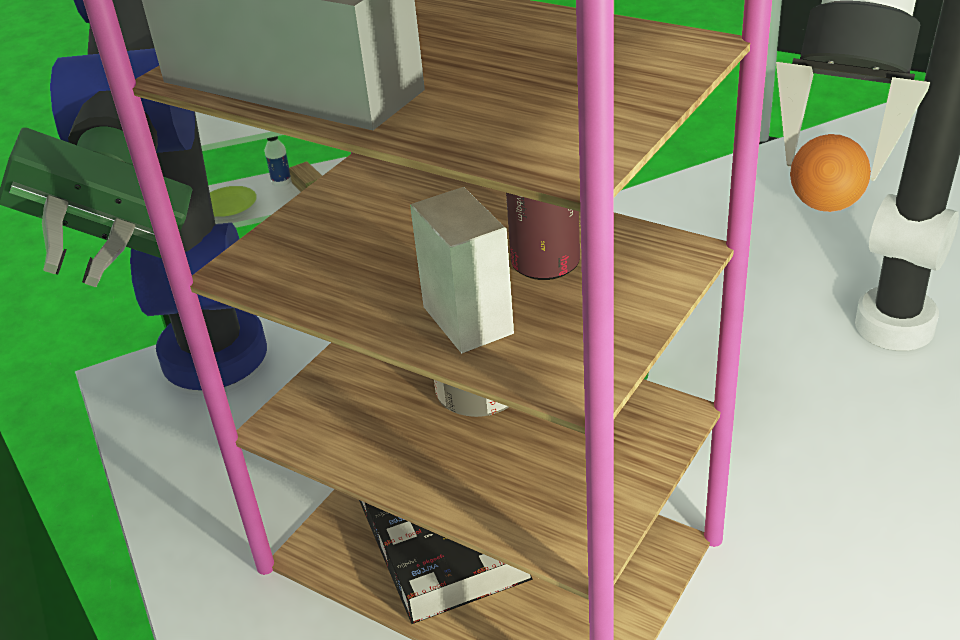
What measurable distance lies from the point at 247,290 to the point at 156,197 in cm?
9.8

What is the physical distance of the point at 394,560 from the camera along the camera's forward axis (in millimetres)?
1022

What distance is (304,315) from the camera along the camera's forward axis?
0.82 metres

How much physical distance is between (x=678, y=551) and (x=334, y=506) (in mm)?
346

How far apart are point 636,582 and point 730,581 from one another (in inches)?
3.42

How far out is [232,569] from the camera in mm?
1082

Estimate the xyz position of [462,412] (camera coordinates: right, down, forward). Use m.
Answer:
(-0.015, 0.080, 0.964)

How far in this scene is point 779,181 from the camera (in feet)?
5.12

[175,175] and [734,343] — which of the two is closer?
[734,343]

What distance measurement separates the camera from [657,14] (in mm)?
3886

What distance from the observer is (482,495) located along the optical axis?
898 millimetres

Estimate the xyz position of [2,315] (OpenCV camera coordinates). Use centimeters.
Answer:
(-118.4, -1.1, 275.2)

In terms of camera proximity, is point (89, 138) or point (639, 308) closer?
point (639, 308)

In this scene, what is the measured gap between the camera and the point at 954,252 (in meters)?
1.40

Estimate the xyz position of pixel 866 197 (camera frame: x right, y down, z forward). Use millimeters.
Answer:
(527, -167, 1513)

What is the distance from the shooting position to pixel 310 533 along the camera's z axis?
1104 millimetres

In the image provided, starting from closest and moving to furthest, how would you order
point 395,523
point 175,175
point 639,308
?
1. point 639,308
2. point 395,523
3. point 175,175

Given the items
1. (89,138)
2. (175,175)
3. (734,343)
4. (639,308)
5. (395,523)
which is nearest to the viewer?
(639,308)

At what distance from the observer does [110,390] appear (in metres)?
1.31

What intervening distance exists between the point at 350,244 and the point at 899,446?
0.62m

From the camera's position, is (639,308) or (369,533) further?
(369,533)

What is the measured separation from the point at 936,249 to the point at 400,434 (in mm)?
611

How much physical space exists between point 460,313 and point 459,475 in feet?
0.69
